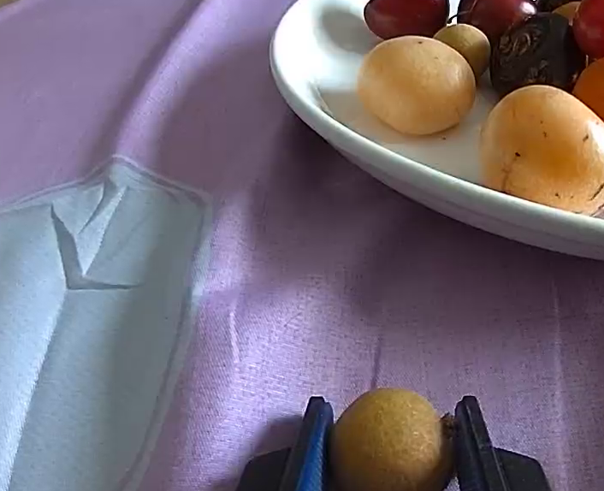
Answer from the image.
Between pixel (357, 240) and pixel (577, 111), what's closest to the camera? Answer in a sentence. Pixel (357, 240) and pixel (577, 111) differ in depth, and the closer of them is pixel (577, 111).
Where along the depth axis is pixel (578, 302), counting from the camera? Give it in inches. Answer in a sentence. The range from the camera to pixel (578, 302) is 5.7 inches.
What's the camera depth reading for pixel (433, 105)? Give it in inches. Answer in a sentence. The distance from the camera to pixel (433, 105) comes out to 7.0 inches.
